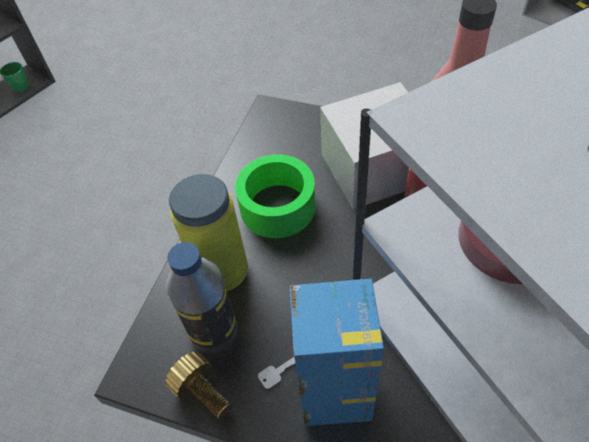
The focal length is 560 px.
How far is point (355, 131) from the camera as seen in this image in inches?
27.67

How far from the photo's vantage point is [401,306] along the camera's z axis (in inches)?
25.41

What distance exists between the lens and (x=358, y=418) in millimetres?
574

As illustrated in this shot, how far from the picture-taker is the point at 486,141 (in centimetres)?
40.4

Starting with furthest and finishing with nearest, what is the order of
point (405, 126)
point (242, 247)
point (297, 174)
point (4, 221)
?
point (4, 221) > point (297, 174) > point (242, 247) > point (405, 126)

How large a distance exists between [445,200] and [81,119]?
6.432 feet

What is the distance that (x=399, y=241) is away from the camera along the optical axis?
0.528m

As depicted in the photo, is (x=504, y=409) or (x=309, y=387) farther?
(x=504, y=409)

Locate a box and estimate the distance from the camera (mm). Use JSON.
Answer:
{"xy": [336, 350], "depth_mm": 436}

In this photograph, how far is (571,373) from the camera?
0.444m

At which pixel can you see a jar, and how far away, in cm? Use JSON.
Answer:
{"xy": [210, 224], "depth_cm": 57.6}

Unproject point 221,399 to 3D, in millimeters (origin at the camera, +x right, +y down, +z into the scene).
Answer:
(-74, 183, 575)

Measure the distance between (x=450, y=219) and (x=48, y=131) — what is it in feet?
6.176

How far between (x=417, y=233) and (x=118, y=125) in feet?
5.726

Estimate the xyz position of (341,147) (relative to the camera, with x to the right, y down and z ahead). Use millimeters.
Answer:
(59, -92, 704)

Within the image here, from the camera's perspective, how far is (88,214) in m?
1.821

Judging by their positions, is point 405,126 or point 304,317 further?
point 304,317

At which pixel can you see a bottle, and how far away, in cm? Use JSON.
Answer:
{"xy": [200, 299], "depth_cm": 54.5}

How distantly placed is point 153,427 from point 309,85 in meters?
1.327

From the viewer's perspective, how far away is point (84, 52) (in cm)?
233.1
